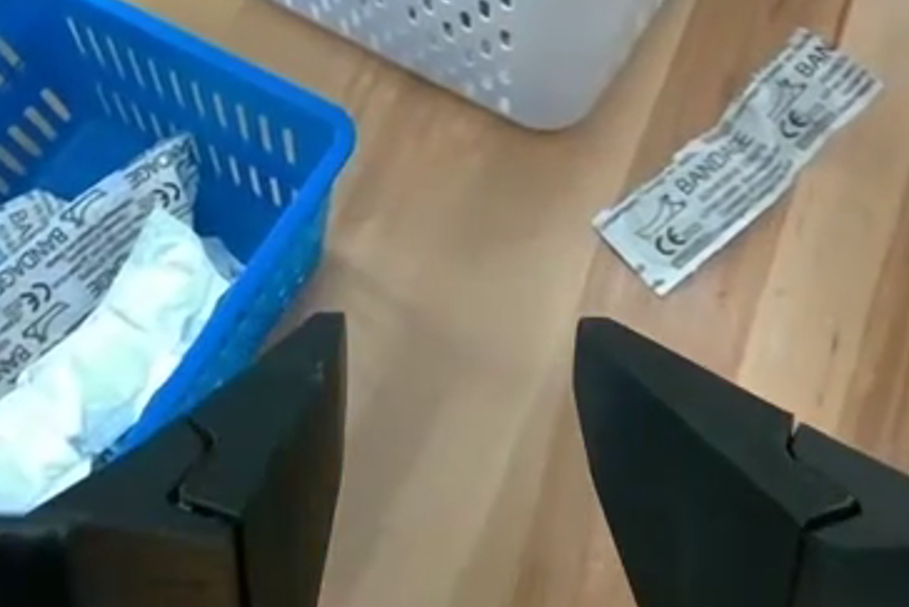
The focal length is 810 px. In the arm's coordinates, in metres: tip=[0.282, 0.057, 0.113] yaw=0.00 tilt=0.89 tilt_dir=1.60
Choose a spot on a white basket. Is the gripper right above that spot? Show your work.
White basket: at (503, 13)
Spot straight below the gripper: (450, 518)
Gap right in the image: about 0.014 m
Gap up in the image: about 0.097 m
Image right, in the arm's axes = (cos(yaw), sin(yaw)) = (cos(0.00), sin(0.00)) = (1.000, 0.000)
Image up, in the arm's axes = (-sin(yaw), cos(yaw)) = (0.000, 1.000)
Move = gap right * image right + gap up * image up = 0.014 * (1.000, 0.000) + 0.097 * (0.000, 1.000) = (0.014, 0.097) m
New position = tip + move = (0.282, 0.057) + (0.014, 0.097) = (0.296, 0.154) m
Distance to move = sqrt(0.014^2 + 0.097^2) = 0.098 m
Lined up (within 0.02 m)? 0.098 >= 0.02, so no
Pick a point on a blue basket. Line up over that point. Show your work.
Blue basket: at (43, 81)
Spot straight below the gripper: (450, 518)
Gap right in the image: about -0.113 m
Gap up in the image: about 0.115 m
Image right, in the arm's axes = (cos(yaw), sin(yaw)) = (cos(0.00), sin(0.00)) = (1.000, 0.000)
Image up, in the arm's axes = (-sin(yaw), cos(yaw)) = (0.000, 1.000)
Move = gap right * image right + gap up * image up = -0.113 * (1.000, 0.000) + 0.115 * (0.000, 1.000) = (-0.113, 0.115) m
New position = tip + move = (0.282, 0.057) + (-0.113, 0.115) = (0.169, 0.172) m
Distance to move = sqrt((-0.113)^2 + 0.115^2) = 0.161 m
Already lined up (within 0.02 m)? 0.161 >= 0.02, so no
